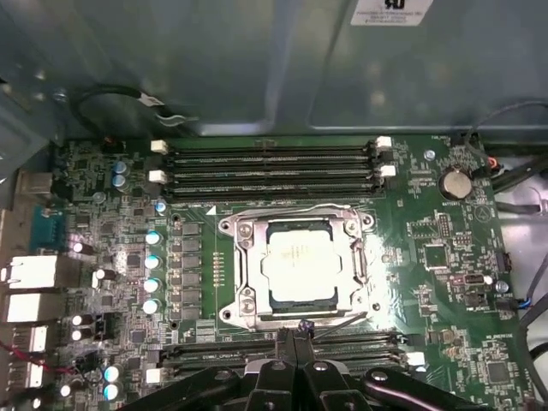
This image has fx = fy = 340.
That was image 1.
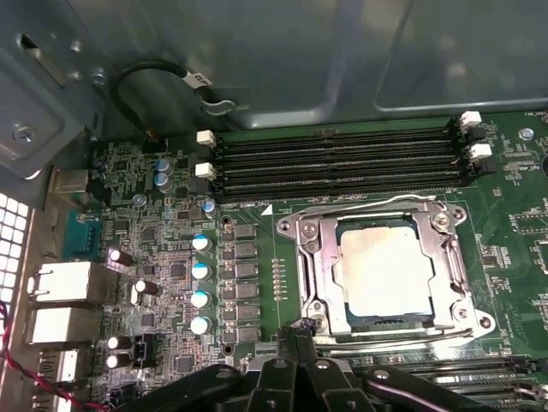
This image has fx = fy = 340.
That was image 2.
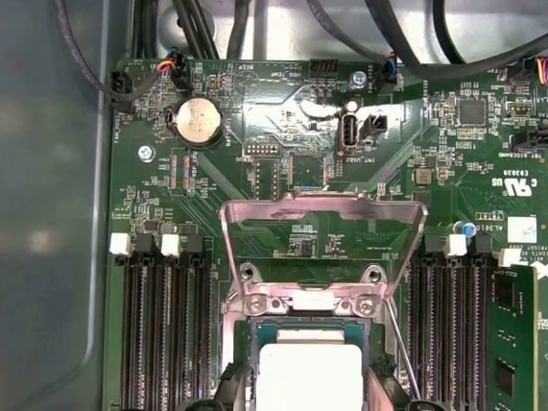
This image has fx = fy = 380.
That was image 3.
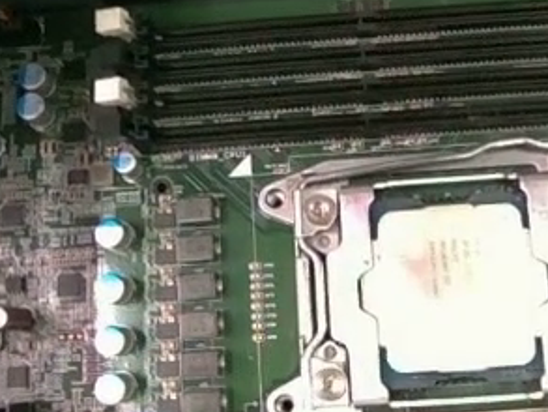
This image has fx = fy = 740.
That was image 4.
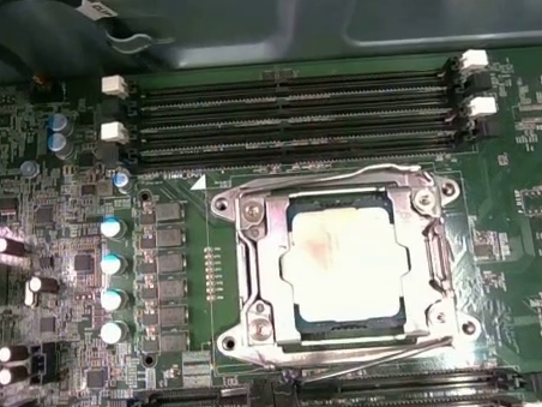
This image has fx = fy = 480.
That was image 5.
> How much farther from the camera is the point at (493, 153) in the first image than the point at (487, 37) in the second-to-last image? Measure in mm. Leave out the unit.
57
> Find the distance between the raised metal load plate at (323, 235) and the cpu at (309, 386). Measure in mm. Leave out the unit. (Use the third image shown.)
64
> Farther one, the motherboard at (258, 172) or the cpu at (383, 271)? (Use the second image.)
motherboard
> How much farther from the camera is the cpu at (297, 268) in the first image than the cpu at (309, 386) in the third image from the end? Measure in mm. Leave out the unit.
57
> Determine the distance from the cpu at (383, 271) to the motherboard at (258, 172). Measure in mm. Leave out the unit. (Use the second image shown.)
86
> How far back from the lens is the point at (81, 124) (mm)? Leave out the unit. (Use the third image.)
157
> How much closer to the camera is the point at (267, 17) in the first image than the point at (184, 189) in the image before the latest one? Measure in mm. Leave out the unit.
75
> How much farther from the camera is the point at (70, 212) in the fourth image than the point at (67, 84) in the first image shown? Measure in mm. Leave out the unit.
43
